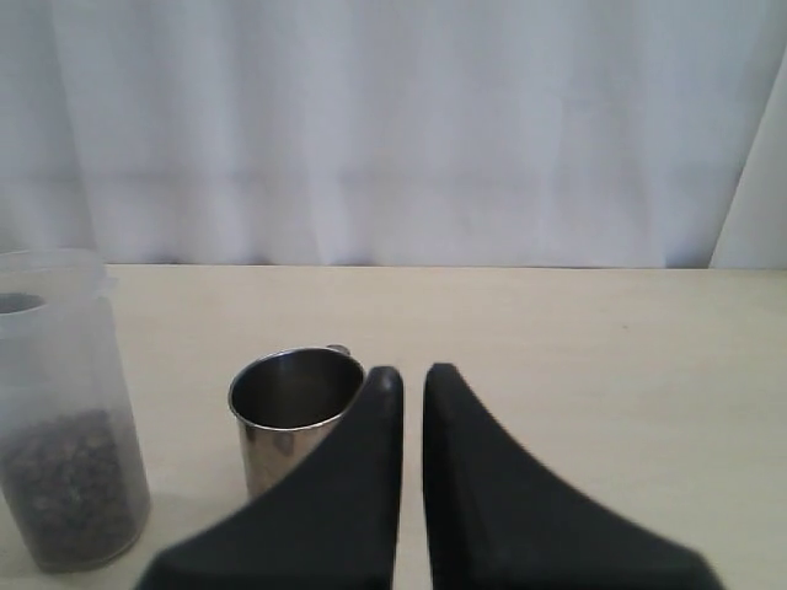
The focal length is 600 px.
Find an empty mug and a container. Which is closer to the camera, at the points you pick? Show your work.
Empty mug: at (284, 403), depth ≈ 40.9 cm
Container: at (63, 418), depth ≈ 31.5 cm
Depths: 31.5 < 40.9
Closer to the camera: container
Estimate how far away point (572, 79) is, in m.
0.657
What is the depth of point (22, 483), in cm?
32.5
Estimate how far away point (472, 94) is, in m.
0.668
